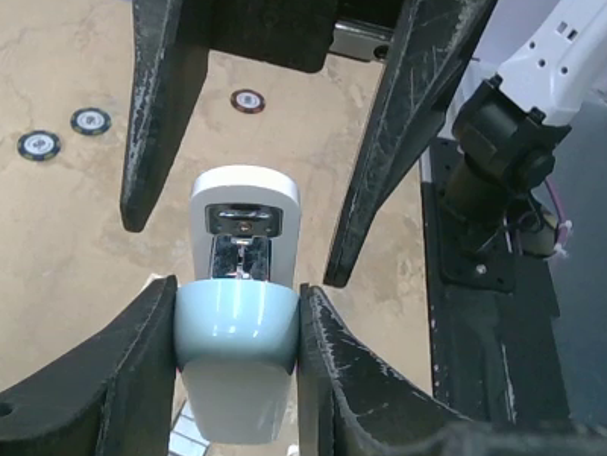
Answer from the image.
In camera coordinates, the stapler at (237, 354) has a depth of 12.5 centimeters.
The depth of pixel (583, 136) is 75.3 centimeters.
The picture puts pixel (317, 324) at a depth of 11.4 centimeters.
